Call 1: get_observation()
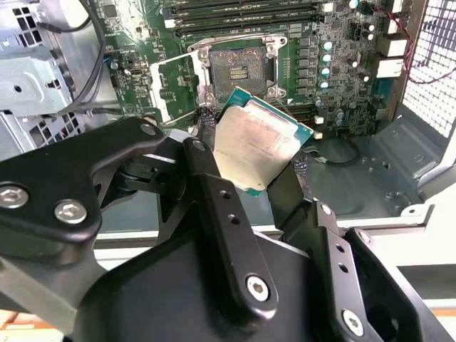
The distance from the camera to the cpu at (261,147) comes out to 142 millimetres.
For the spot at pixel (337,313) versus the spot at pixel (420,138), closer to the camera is the spot at pixel (337,313).
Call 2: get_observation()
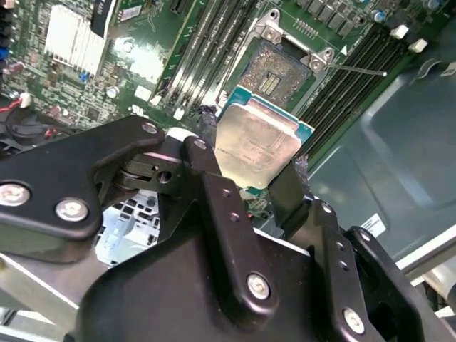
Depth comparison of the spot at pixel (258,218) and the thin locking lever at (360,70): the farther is the spot at pixel (258,218).
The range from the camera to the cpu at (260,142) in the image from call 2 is 142 millimetres.
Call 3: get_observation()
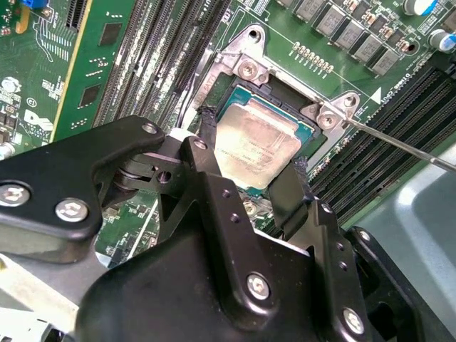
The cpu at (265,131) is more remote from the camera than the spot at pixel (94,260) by 78 millimetres.
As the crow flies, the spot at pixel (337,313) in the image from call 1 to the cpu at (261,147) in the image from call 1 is 88 millimetres.
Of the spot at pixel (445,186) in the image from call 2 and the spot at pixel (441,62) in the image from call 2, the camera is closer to the spot at pixel (445,186) in the image from call 2.
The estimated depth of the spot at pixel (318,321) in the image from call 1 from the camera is 69 millimetres.
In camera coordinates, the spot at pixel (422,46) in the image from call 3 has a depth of 121 millimetres.
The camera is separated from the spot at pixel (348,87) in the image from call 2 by 247 millimetres.
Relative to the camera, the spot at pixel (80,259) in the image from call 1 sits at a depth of 62 millimetres.
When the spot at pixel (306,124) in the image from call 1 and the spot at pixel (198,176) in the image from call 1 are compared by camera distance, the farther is the spot at pixel (306,124) in the image from call 1.
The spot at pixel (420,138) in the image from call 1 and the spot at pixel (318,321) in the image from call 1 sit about 241 millimetres from each other.
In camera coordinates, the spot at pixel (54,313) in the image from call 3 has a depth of 56 millimetres.
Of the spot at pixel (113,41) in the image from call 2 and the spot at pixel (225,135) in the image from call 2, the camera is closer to the spot at pixel (225,135) in the image from call 2.
